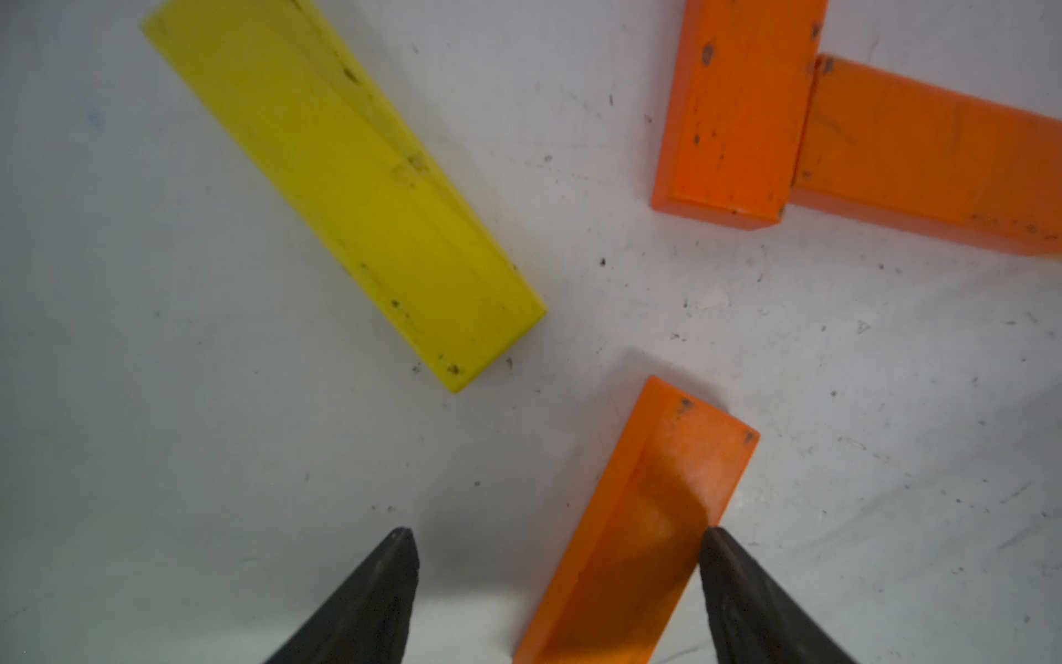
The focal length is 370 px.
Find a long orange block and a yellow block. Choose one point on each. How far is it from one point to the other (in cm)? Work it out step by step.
Long orange block: at (750, 42), depth ≈ 8.2 cm
Yellow block: at (260, 56), depth ≈ 7.0 cm
Difference across the image ≈ 9.9 cm
Depth difference = 8.2 - 7.0 = 1.2 cm
Distance = √(difference across the image² + depth difference²) = √(9.9² + 1.2²) = 10.0 cm
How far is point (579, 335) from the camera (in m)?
0.097
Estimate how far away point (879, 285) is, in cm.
10.4
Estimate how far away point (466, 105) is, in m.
0.087
